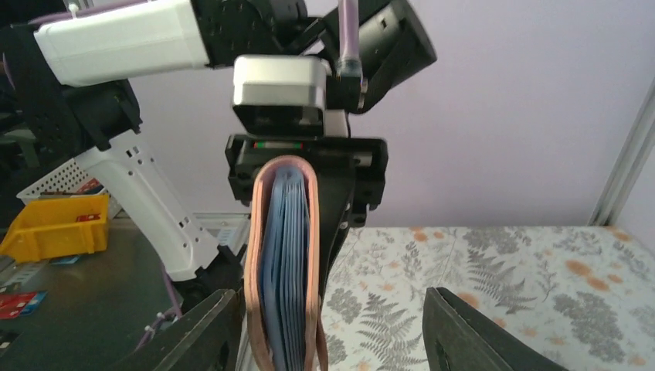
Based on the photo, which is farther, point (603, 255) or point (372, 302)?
point (603, 255)

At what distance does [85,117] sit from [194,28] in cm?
17.5

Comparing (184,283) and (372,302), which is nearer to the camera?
(184,283)

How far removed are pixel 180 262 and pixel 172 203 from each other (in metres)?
0.08

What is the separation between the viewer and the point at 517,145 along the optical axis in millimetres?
663

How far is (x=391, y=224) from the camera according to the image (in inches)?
30.73

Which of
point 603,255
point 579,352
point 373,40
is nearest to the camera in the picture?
point 373,40

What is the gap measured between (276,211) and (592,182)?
0.81 m

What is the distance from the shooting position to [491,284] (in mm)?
586

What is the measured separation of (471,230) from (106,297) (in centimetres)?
73.1

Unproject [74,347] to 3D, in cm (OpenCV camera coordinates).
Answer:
(-40.0, 25.0, 51.6)

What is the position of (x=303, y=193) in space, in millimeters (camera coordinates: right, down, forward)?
(-10, 2, 133)

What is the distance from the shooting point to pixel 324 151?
0.20 metres

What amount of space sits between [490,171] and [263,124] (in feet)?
2.13

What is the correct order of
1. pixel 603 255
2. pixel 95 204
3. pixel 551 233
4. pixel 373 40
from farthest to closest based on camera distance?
pixel 95 204, pixel 551 233, pixel 603 255, pixel 373 40

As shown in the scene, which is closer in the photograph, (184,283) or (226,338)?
(226,338)

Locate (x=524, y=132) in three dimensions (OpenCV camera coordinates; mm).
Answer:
(384, -110, 648)

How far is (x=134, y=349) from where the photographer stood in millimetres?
508

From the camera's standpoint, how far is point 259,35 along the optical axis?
231mm

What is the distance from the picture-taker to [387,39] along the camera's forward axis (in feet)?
0.72

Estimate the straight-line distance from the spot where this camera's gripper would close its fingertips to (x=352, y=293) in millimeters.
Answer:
515

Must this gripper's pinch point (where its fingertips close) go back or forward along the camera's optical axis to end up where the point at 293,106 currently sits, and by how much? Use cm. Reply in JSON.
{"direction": "forward", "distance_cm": 4.9}

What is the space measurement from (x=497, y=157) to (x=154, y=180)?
2.056ft

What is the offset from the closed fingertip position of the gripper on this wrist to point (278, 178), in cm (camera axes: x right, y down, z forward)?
(-2.3, -3.8, 4.3)

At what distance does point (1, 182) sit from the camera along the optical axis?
1733 millimetres

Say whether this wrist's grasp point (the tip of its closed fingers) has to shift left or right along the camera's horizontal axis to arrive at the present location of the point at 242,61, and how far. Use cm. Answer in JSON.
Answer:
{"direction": "left", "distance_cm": 4.0}

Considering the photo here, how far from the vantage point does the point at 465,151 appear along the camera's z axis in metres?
0.68
